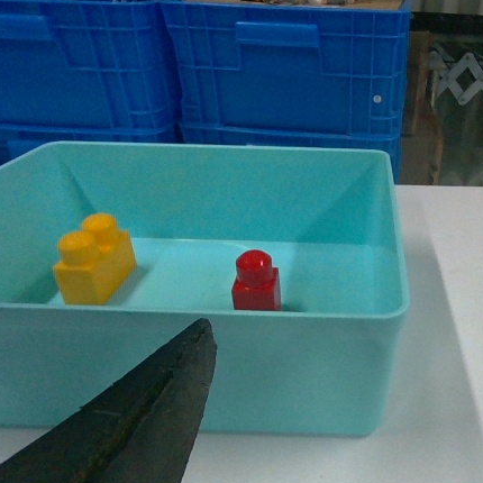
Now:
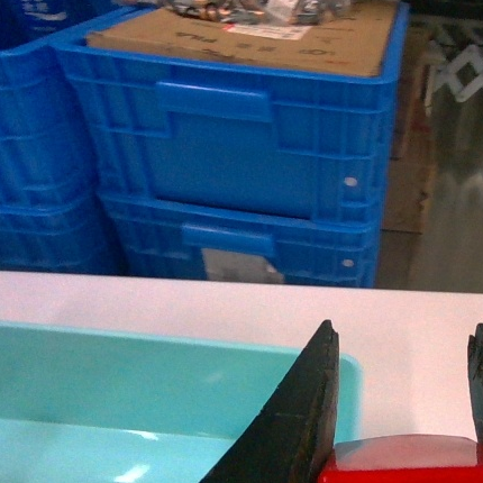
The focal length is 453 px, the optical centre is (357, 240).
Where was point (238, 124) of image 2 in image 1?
[293, 54]
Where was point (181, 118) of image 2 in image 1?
[250, 53]
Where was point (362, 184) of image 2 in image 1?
[386, 102]
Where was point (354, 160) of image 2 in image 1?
[380, 78]
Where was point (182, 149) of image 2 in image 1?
[249, 80]
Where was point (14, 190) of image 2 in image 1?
[121, 116]
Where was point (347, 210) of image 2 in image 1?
[375, 124]
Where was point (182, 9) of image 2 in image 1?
out of view
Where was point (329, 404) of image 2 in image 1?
on the gripper
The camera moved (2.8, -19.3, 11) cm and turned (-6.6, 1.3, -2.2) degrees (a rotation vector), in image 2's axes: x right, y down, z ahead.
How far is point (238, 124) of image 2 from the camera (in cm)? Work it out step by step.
Same point in image 1: (293, 54)
Lens distortion: small
Corrected for the turn = (293, 54) rotated by (6.6, -1.3, 2.2) degrees = (287, -14)
Parallax in y = -14 - 124 = -138 px
Pixels from centre = -14 - 240 = -254 px
Depth = (focal length * move down - pixels from centre * move ahead) / parallax = (453 * (-19.3) - (-254) * 11) / (-138) = (-8742.9 - (-2794)) / (-138) = -5948.9 / (-138) = 43.1 cm
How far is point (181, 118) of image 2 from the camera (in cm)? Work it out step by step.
Same point in image 1: (250, 53)
Lens distortion: small
Corrected for the turn = (250, 53) rotated by (6.6, -1.3, 2.2) degrees = (241, -17)
Parallax in y = -17 - 118 = -135 px
Pixels from centre = -17 - 240 = -257 px
Depth = (focal length * move down - pixels from centre * move ahead) / parallax = (453 * (-19.3) - (-257) * 11) / (-135) = (-8742.9 - (-2827)) / (-135) = -5915.9 / (-135) = 43.8 cm
